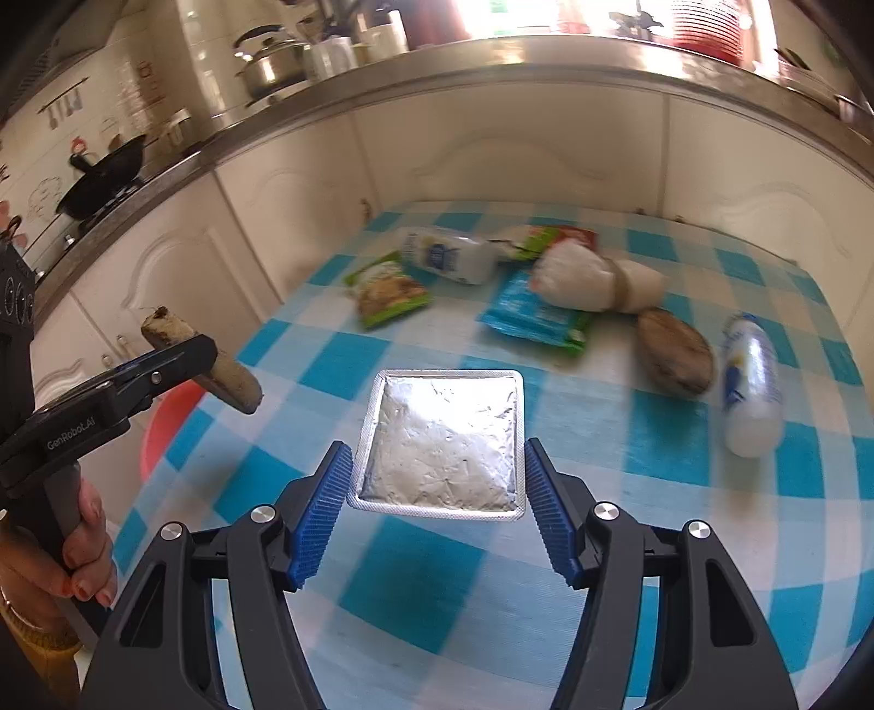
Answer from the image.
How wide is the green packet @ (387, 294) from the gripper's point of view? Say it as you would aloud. Five centimetres
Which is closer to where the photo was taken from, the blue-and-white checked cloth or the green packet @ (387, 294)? The blue-and-white checked cloth
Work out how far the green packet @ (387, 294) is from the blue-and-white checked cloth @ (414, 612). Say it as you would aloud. Twenty-two centimetres
